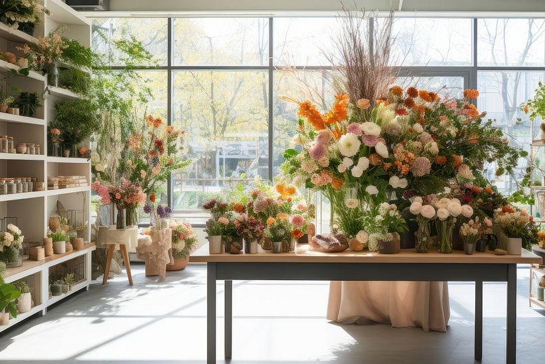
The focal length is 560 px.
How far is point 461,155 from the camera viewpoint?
11.4 feet

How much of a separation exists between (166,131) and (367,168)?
14.2 ft

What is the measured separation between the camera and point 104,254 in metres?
6.69

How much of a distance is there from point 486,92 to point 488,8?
1.10 meters

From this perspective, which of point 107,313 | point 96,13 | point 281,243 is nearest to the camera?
point 281,243

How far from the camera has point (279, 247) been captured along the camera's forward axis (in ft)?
10.4

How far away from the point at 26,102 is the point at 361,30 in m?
3.18

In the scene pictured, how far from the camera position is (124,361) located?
378 cm

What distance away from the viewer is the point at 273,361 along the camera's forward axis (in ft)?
12.4

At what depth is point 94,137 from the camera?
6.61m

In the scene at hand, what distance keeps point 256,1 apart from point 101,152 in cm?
280

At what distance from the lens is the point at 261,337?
14.2ft

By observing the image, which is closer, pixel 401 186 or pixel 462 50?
pixel 401 186

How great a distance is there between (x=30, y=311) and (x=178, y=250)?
244 cm

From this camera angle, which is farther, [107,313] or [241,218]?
[107,313]

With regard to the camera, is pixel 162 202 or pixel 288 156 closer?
pixel 288 156

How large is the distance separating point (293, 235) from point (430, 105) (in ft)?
4.17

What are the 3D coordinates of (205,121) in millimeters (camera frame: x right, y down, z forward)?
(-931, -847, 7912)

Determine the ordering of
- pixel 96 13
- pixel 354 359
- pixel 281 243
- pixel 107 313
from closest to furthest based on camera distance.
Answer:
pixel 281 243 → pixel 354 359 → pixel 107 313 → pixel 96 13

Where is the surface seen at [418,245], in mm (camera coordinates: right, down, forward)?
(856, 370, 3257)

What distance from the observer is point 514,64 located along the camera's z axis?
7587 mm

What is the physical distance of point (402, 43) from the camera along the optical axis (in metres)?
7.60

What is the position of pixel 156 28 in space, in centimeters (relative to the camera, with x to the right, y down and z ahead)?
(-159, -209, 778)
